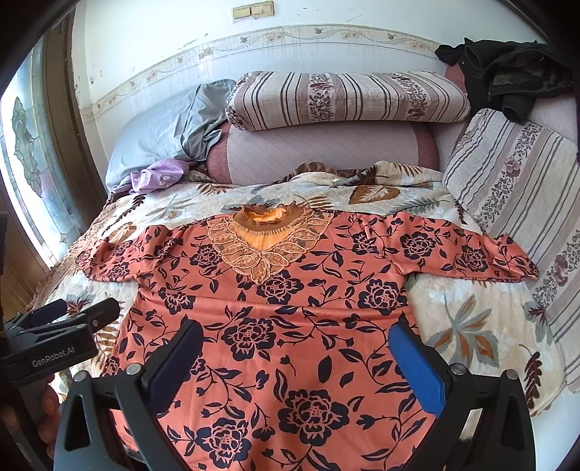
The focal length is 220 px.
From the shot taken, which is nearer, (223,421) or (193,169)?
(223,421)

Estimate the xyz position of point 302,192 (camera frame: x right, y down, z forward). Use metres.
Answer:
(0.021, -0.166, 0.573)

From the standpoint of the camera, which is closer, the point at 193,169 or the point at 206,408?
the point at 206,408

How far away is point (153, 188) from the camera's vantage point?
61.2cm

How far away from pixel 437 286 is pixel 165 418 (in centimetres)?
45.2

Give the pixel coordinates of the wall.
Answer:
(163, 44)

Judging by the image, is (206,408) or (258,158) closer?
(206,408)

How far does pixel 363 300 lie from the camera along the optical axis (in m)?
0.318

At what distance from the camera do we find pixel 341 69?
24.76 inches

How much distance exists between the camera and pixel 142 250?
43.2 centimetres

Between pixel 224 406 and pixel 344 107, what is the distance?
26.29 inches

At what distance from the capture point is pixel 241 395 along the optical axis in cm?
22.0

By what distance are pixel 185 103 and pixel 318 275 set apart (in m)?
0.826

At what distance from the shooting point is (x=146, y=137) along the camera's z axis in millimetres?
658

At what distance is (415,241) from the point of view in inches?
15.48

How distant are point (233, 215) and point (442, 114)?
0.680 metres

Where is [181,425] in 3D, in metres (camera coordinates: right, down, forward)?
(-0.138, 0.208, 0.186)

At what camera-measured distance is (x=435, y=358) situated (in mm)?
72
